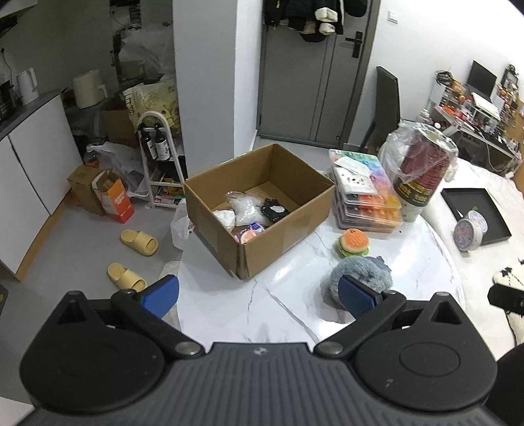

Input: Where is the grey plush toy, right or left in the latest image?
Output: right
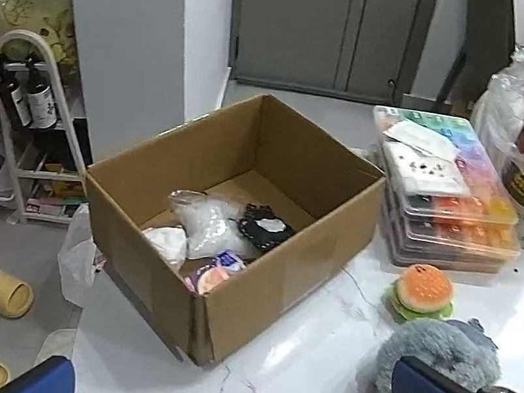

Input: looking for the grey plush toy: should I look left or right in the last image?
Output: right
